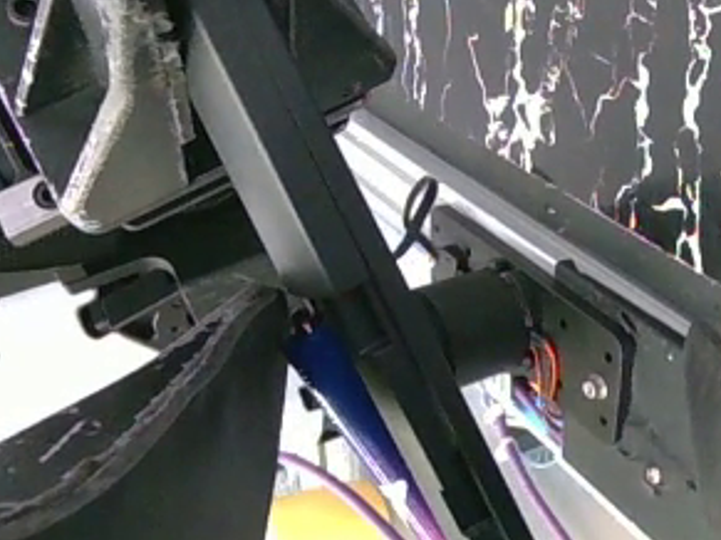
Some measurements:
> distance from camera to pixel <645, 273>?
approx. 47.3 cm
> Looking at this photo, is pixel <595, 38> or pixel <50, 243> farther from where the picture was taken?
pixel <595, 38>
> What's the depth of pixel <226, 112> in this frame?
approx. 12.5 cm
> Is pixel <506, 288> further away from the camera than pixel <422, 427>?
yes
> Can you estimate how far pixel <506, 288> is from pixel <595, 38>?
approx. 15.8 cm
> If I'm looking through this camera, how far away is pixel <231, 3>?
approx. 11.7 cm
